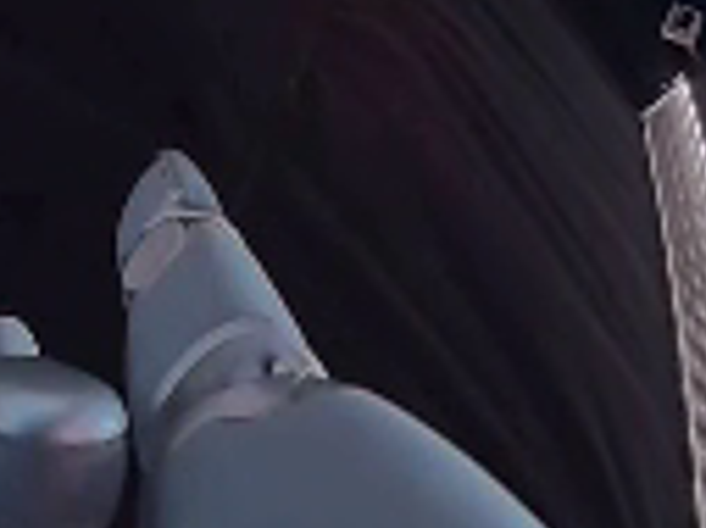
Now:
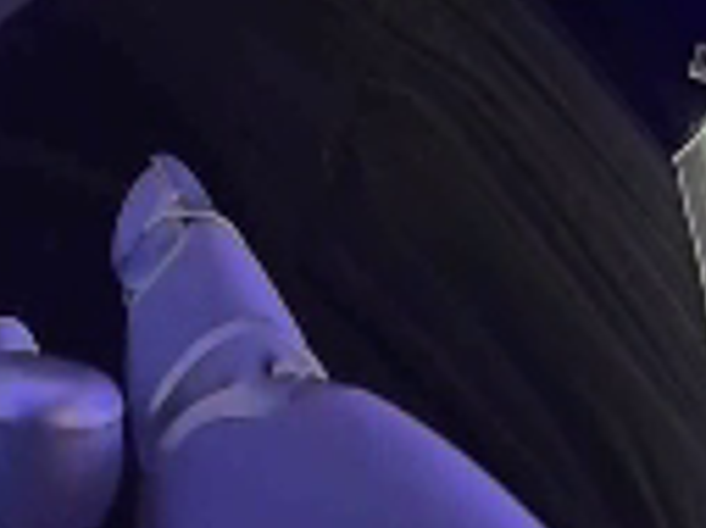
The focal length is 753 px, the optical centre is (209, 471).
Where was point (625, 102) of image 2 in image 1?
[595, 54]
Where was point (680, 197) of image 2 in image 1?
[646, 154]
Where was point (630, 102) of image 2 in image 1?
[600, 54]
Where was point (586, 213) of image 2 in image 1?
[550, 162]
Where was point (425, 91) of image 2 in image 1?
[393, 28]
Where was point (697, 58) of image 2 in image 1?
[671, 18]
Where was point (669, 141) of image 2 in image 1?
[638, 98]
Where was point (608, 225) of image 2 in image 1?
[572, 175]
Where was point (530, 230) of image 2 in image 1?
[493, 174]
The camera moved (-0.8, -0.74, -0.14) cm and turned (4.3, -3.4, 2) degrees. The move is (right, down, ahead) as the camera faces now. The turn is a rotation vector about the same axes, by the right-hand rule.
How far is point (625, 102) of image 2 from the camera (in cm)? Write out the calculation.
Match in image 1: (595, 54)
Lens distortion: too large to triangulate
Depth by eye: about 261.8 cm
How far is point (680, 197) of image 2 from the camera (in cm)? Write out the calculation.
Match in image 1: (646, 154)
Lens distortion: too large to triangulate
Depth by eye: about 257.1 cm
